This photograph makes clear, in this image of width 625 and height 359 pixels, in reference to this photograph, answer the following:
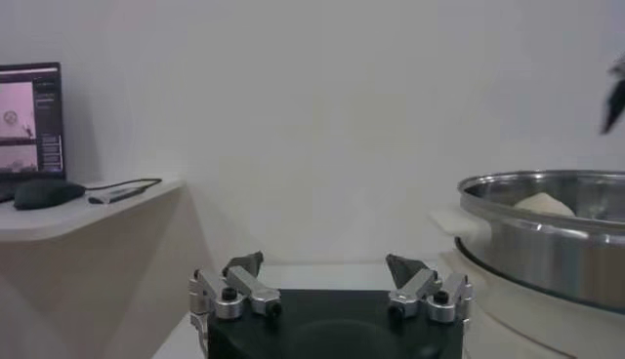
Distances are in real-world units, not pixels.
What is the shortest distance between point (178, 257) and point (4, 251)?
43.3cm

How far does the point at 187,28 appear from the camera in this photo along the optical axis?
662 millimetres

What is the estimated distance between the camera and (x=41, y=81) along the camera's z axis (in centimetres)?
65.6

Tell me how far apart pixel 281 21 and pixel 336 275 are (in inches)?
20.82

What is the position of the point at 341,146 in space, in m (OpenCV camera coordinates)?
(0.057, -0.072, 0.682)

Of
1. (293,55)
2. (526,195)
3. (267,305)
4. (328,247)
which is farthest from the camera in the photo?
(328,247)

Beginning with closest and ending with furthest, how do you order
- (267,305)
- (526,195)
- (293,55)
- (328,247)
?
(267,305), (526,195), (293,55), (328,247)

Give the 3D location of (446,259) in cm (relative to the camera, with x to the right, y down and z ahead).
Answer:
(16.4, 9.7, 39.6)

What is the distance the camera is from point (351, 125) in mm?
674

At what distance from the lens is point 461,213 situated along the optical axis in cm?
37.0

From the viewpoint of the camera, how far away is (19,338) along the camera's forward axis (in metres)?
0.802

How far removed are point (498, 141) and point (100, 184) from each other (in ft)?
2.729

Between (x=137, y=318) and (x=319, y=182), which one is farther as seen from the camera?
(x=137, y=318)

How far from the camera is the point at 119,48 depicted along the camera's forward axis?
67.7cm

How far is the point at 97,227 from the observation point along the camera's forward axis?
0.738 meters

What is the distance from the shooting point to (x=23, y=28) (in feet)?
2.252

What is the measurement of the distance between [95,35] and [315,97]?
1.604 feet

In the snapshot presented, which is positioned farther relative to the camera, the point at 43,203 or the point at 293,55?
the point at 293,55

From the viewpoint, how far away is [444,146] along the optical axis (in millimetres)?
670

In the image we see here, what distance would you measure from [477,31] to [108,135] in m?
0.808

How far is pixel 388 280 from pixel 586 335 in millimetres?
374

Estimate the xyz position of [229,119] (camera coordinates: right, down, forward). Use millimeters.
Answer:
(-182, -131, 686)
